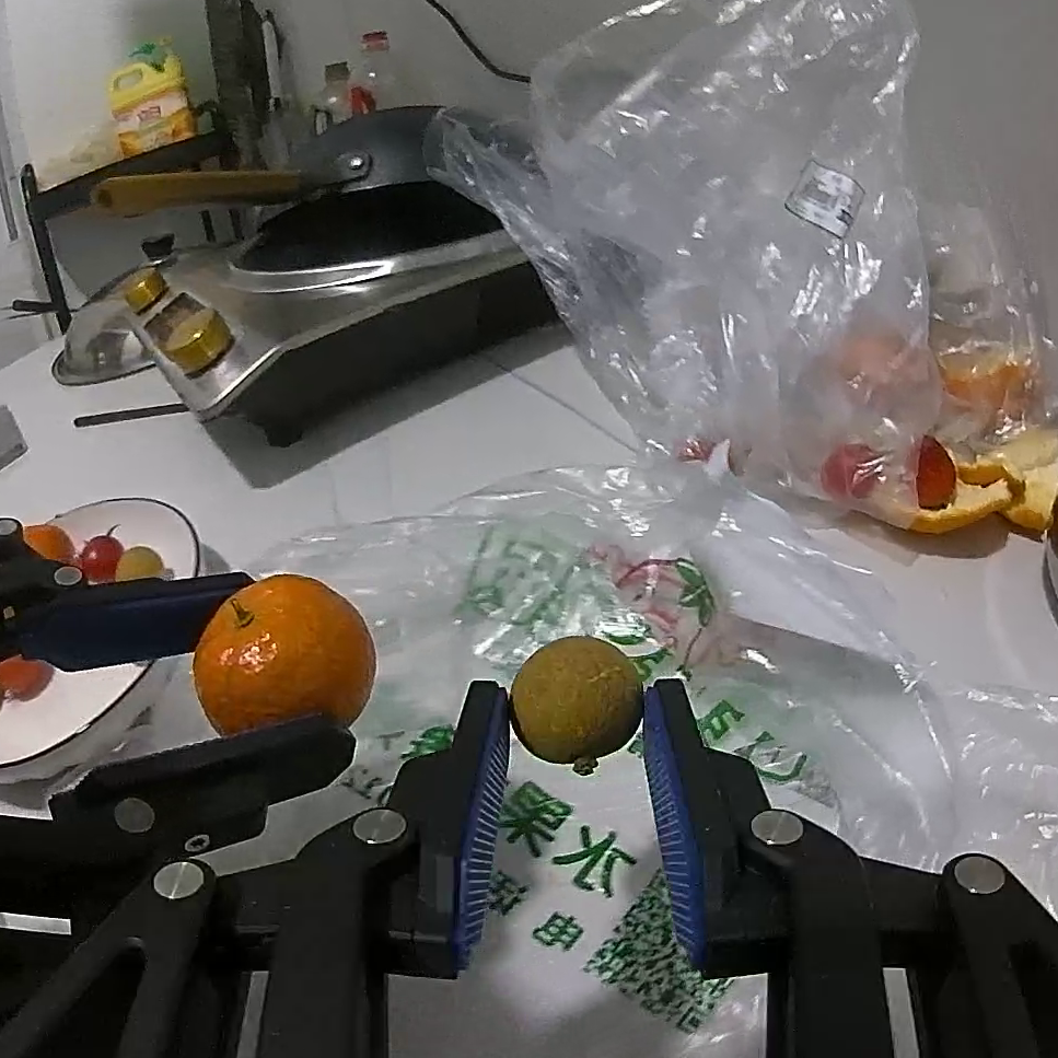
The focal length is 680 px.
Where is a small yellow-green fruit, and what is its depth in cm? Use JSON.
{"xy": [576, 699], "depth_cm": 11.7}
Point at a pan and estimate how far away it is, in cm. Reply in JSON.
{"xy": [402, 148], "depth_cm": 48.9}
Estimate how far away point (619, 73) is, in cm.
25.5
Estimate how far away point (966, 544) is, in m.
0.298
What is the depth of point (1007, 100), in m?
0.355
